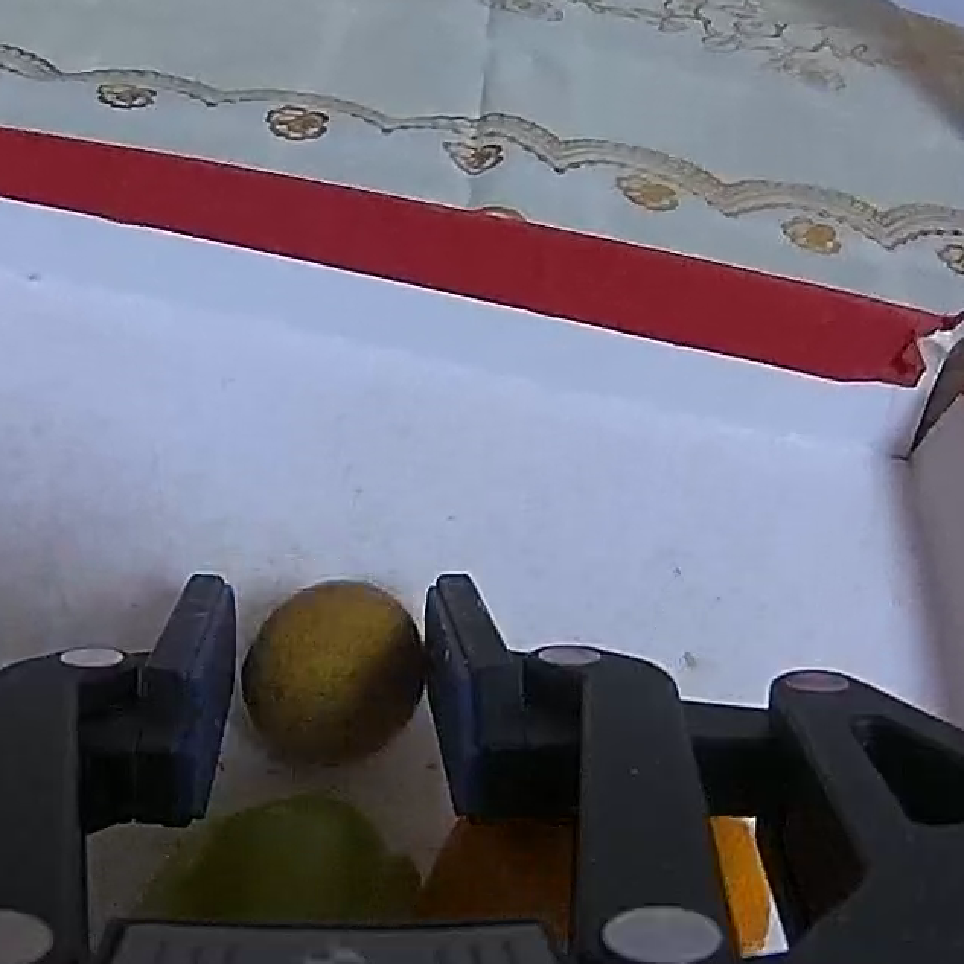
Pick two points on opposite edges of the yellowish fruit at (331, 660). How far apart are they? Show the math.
True span ≈ 2.4 cm
Edges: (331, 582), (331, 765)
Span in pixels = 765 − 582 = 183 px
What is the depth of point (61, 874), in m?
0.063
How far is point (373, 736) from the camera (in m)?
0.136
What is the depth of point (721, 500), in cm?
21.2
